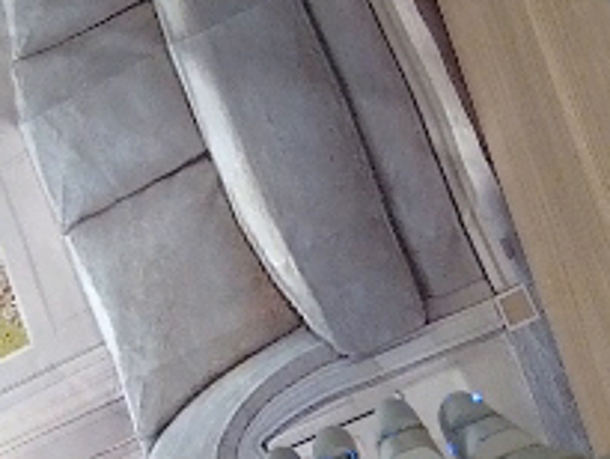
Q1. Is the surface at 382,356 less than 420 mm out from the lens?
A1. no

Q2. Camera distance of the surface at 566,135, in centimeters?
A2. 40.3 cm

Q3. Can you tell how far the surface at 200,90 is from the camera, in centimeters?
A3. 60.9 cm

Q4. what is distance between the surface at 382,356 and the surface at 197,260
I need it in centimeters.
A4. 17.6 cm

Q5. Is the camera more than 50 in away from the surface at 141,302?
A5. no

